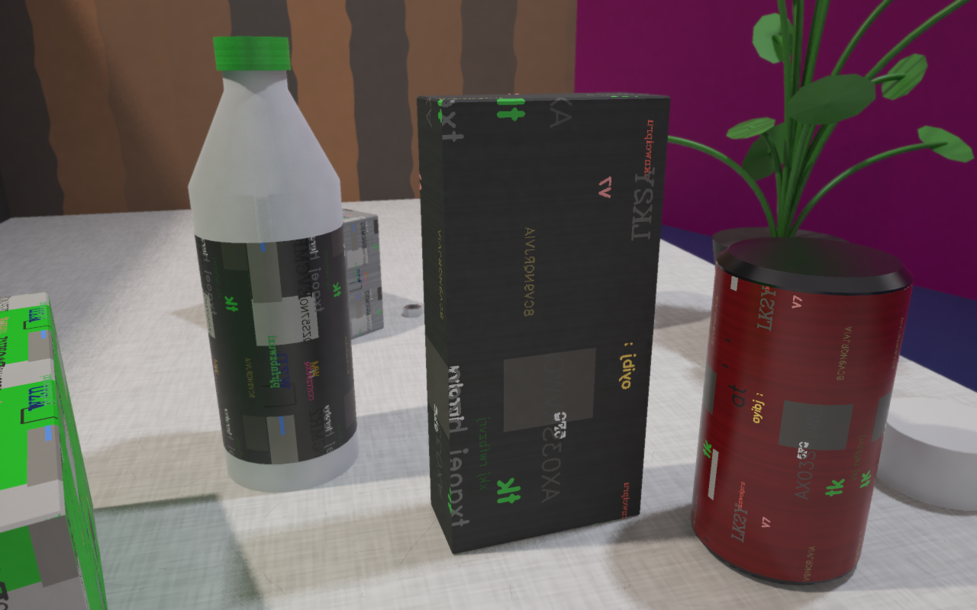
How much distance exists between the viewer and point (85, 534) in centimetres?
20.6

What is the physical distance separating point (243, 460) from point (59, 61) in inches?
31.60

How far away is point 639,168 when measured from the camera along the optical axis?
26.2cm

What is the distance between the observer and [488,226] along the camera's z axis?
0.823 feet

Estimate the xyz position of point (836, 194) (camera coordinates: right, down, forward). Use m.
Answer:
(1.923, -0.613, 3.950)

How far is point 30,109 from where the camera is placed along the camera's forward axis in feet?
2.972

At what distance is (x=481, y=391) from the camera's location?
27.0 cm

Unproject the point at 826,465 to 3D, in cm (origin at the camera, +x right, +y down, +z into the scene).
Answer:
(11.8, 5.6, 25.1)

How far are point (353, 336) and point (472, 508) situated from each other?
256 millimetres

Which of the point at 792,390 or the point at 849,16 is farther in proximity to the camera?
the point at 849,16

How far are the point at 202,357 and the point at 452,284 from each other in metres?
0.298

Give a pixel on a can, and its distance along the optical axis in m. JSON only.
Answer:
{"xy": [796, 403], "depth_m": 0.246}

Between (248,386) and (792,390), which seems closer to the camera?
(792,390)

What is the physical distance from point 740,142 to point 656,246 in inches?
177.82

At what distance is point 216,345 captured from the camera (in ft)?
1.045

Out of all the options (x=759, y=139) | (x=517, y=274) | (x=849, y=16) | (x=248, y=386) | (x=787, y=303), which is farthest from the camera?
(x=849, y=16)

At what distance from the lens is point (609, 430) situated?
0.967 feet

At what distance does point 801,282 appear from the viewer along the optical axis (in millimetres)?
235

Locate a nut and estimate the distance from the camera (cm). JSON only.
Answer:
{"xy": [412, 310], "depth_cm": 56.0}
